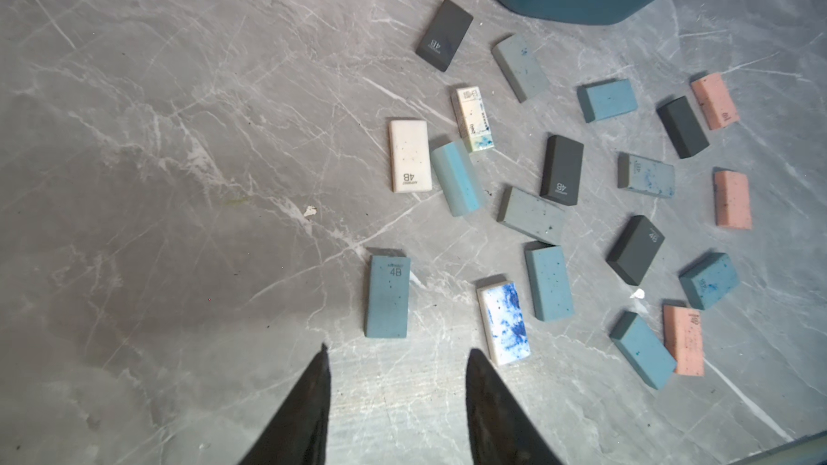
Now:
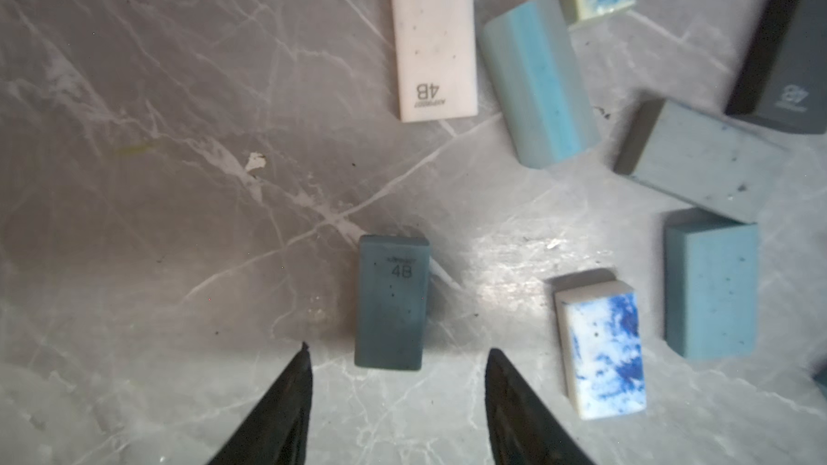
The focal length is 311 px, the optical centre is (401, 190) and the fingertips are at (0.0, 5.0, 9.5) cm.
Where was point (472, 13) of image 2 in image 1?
[427, 144]
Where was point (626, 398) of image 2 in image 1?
[519, 348]
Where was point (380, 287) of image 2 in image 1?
[383, 282]
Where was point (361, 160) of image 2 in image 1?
[371, 212]
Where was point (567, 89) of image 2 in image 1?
[471, 180]
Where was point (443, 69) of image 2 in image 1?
[415, 167]
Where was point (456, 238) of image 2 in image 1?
[422, 257]
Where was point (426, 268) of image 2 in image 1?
[408, 271]
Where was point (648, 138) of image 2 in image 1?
[508, 204]
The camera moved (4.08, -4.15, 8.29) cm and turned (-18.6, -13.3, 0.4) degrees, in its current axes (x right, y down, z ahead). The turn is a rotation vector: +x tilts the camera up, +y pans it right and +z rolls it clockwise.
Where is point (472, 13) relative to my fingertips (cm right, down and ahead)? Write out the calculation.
Same point in image 1: (427, 144)
Lens distortion: small
With the camera's turn undone = (427, 144) rotated by (18.6, 13.3, -0.4) degrees = (510, 25)
Parallax in x = 510 - 472 = 38 px
Pixels from centre = 510 - 401 = 109 px
Depth = (focal length · move right - pixels from centre · move ahead) / parallax = (311 · 4.08 - 109 · 8.29) / 38 = (1268.88 - 903.61) / 38 = 365.27 / 38 = 9.6 cm
Right of the camera ≈ 2.2 cm
Down from the camera ≈ -5.2 cm
From the fingertips = (right, down, depth) - fingertips = (2.2, -5.2, 9.6) - (0.0, 5.0, 9.5) = (2.2, -10.2, 0.1) cm
Is that point where the fingertips would close? no
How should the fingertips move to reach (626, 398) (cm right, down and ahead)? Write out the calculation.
Same point in image 1: (519, 348)
Lens distortion: small
With the camera's turn undone = (519, 348) rotated by (18.6, 13.3, -0.4) degrees = (594, 245)
Parallax in y = 245 - 398 = -153 px
Pixels from centre = 245 - 190 = 55 px
Depth = (focal length · move down - pixels from centre · move ahead) / parallax = (311 · (-4.15) - 55 · 8.29) / (-153) = (-1290.65 - 455.95) / (-153) = -1746.6 / (-153) = 11.4 cm
Right of the camera ≈ 8.3 cm
Down from the camera ≈ 7.1 cm
From the fingertips = (right, down, depth) - fingertips = (8.3, 7.1, 11.4) - (0.0, 5.0, 9.5) = (8.3, 2.1, 1.9) cm
Is that point where the fingertips would close? no
